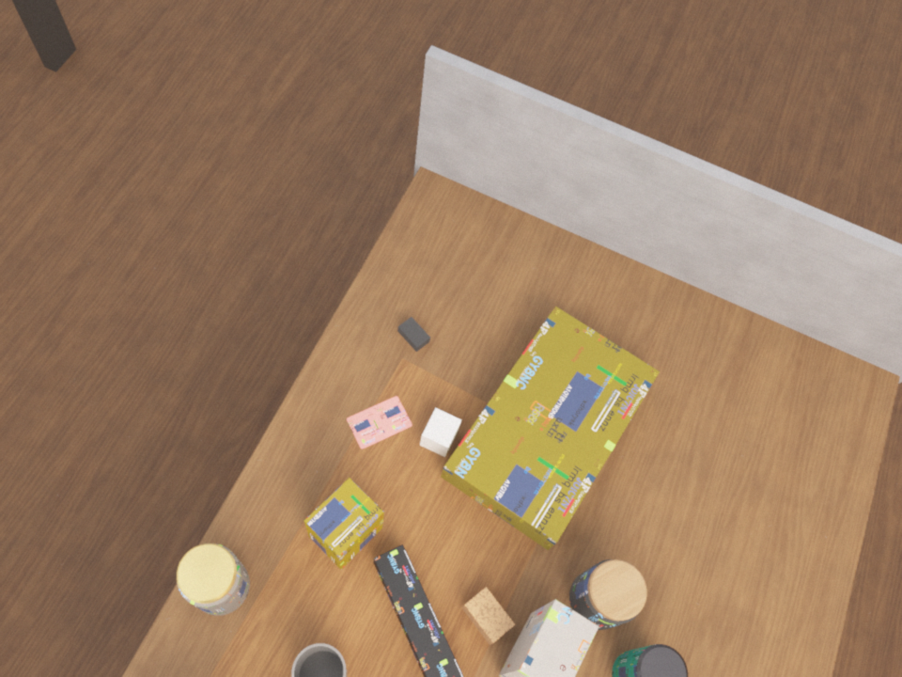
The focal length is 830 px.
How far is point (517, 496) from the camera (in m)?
1.170
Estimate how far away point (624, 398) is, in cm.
124.8
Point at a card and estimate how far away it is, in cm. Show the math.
Position in the image: (379, 422)
Opposite edges: (353, 434), (404, 410)
Size in the image = √((404 − 353)² + (434 − 410)²) = 56 px
Actual size ≈ 8.5 cm
Depth = focal length × actual size ÷ size in the image = 830 × 8.5 ÷ 56 = 126.0 cm
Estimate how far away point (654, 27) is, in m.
2.579
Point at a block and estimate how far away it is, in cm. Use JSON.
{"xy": [413, 334], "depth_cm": 130.6}
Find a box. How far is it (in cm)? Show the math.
Position in the image: (488, 616)
Opposite edges: (474, 597), (502, 634)
Size in the image = √((502 − 474)² + (634 − 597)²) = 46 px
Actual size ≈ 6.1 cm
Depth = focal length × actual size ÷ size in the image = 830 × 6.1 ÷ 46 = 110.1 cm
